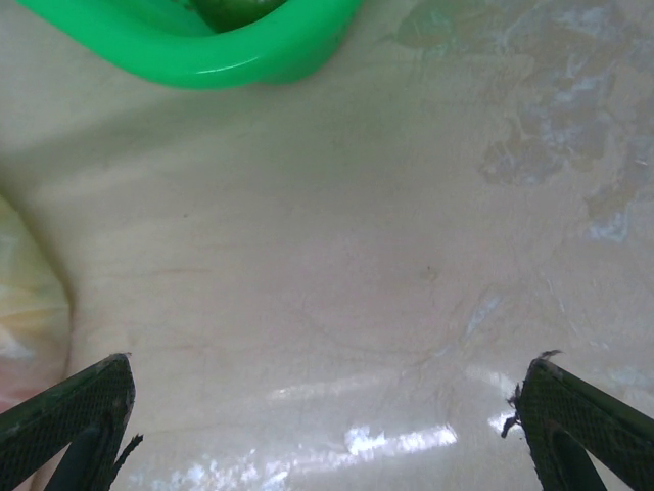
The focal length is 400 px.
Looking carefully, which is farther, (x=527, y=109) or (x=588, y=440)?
(x=527, y=109)

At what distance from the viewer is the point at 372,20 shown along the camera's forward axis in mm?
213

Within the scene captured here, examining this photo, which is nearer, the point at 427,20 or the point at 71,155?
the point at 427,20

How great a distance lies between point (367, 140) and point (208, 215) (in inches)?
3.84

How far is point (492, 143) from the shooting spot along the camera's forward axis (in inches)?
7.91

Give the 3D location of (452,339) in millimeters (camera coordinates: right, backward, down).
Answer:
(65, -203, 49)

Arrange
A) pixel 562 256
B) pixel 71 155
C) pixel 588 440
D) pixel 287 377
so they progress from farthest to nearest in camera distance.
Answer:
pixel 71 155 > pixel 287 377 > pixel 562 256 > pixel 588 440

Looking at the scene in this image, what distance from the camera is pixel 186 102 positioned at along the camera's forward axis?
232 mm

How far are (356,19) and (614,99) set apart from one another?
0.440ft

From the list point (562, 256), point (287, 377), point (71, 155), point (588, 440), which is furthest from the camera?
point (71, 155)

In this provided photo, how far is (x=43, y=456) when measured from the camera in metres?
0.068

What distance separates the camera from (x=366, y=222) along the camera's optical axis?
21.2 cm

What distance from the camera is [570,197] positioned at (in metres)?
0.194

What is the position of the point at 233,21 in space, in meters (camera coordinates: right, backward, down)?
(-0.040, -0.175, -0.096)

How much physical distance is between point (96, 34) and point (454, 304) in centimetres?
18.7

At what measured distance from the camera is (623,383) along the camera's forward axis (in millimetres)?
188

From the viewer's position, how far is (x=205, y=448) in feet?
0.747

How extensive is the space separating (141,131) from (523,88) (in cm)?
21.1

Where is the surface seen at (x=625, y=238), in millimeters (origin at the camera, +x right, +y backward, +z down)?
(143, -189, -2)

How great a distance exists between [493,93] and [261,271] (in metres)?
0.152

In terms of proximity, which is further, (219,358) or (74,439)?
(219,358)

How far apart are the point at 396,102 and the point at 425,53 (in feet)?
0.095

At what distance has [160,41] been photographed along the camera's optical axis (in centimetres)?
13.0
